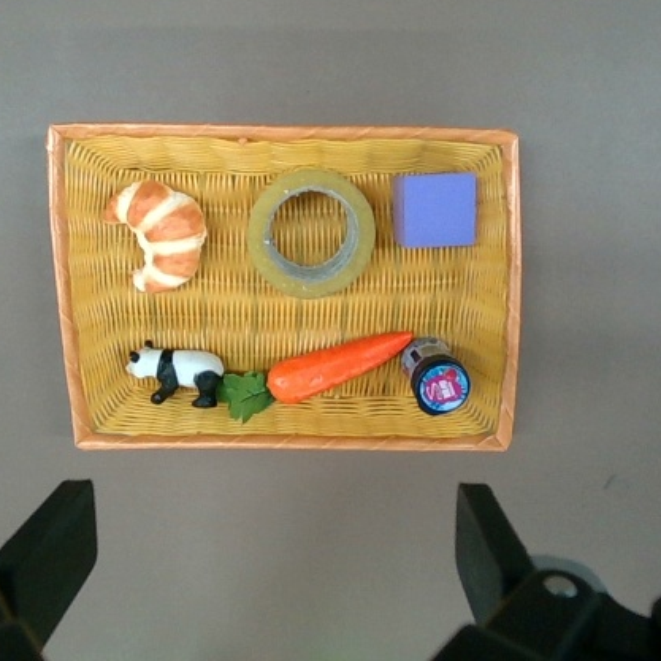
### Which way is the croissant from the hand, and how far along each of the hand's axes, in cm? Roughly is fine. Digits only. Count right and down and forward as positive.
-12, -9, 37

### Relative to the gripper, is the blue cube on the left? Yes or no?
No

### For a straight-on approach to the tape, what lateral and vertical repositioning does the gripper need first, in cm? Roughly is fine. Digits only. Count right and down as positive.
0, -3

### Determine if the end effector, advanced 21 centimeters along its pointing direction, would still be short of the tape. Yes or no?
Yes

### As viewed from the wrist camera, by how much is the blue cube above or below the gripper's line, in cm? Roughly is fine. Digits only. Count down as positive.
-10

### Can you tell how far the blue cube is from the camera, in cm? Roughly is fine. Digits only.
52

